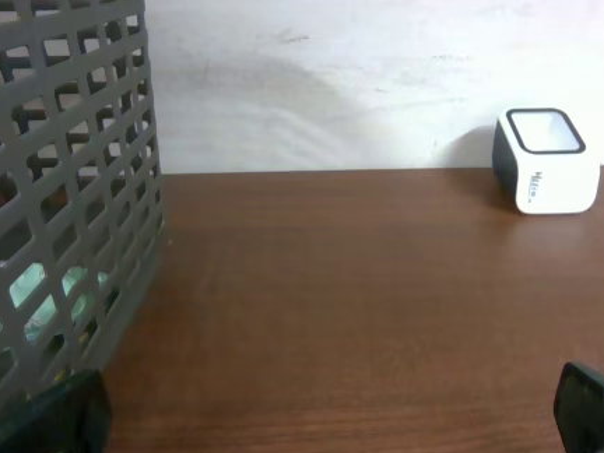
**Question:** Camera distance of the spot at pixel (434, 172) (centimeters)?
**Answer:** The camera is 60.7 cm from the spot at pixel (434, 172).

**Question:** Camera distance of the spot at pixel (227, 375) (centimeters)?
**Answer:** The camera is 32.5 cm from the spot at pixel (227, 375).

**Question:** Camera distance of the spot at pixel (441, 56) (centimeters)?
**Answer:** The camera is 55.0 cm from the spot at pixel (441, 56).

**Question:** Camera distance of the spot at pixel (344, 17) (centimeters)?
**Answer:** The camera is 53.8 cm from the spot at pixel (344, 17).

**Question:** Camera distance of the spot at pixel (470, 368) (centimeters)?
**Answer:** The camera is 31.3 cm from the spot at pixel (470, 368).

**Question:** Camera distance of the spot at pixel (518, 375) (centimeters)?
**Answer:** The camera is 30.5 cm from the spot at pixel (518, 375).

